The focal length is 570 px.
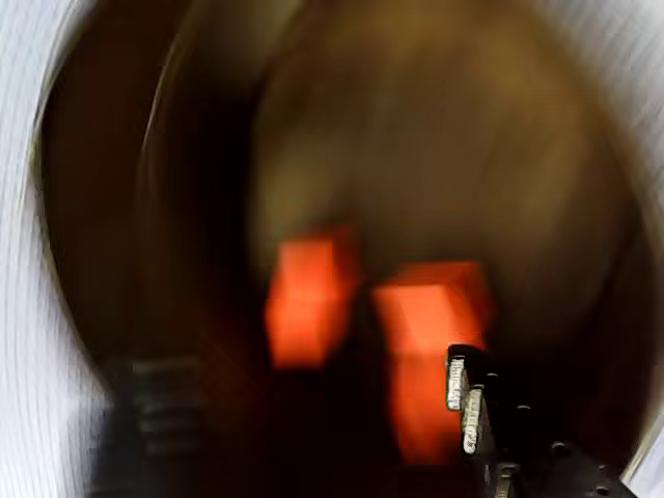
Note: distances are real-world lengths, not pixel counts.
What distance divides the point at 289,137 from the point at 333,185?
0.074 ft

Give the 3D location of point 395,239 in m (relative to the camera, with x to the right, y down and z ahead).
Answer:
(0.007, -0.002, 0.185)

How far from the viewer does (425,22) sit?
0.174 meters

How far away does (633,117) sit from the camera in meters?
0.165

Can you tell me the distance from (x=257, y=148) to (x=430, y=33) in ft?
0.232

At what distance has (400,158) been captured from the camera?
0.602 ft

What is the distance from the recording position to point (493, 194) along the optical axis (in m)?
0.181

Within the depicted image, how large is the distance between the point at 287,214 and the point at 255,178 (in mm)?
17

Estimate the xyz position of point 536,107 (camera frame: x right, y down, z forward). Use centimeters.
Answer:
(5.4, -4.6, 17.6)

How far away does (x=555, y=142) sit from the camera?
0.177 meters

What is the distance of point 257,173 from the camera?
0.192 meters

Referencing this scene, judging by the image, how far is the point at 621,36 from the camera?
6.24 inches

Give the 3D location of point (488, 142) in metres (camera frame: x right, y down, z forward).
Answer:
(0.037, -0.034, 0.180)

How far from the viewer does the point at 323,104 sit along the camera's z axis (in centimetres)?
18.5

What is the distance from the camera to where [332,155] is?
0.612 feet
